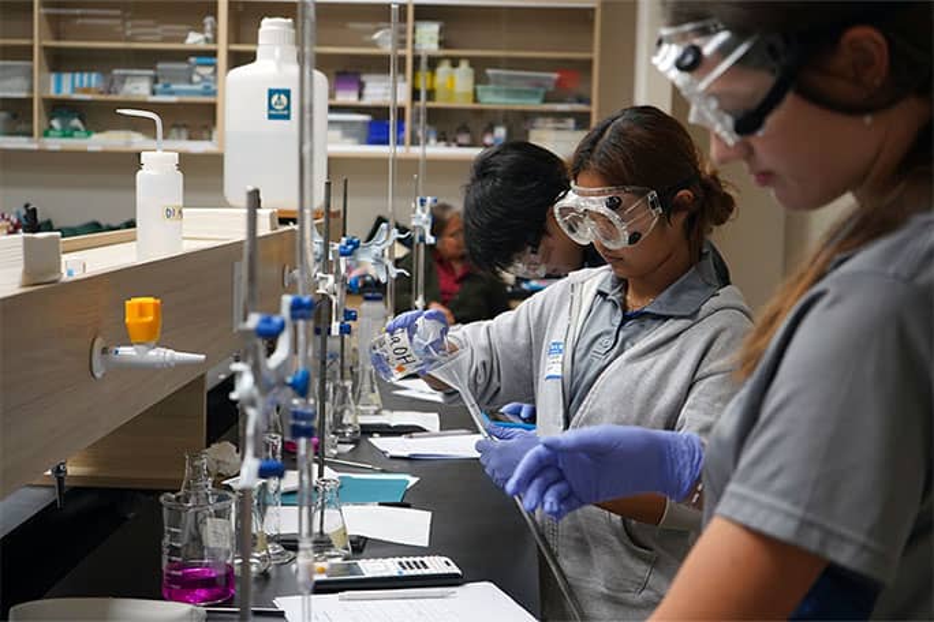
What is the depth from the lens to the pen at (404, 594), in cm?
159.7
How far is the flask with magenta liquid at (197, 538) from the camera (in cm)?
153.1
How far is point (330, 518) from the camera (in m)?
1.790
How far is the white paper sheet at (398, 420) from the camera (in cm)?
293.2
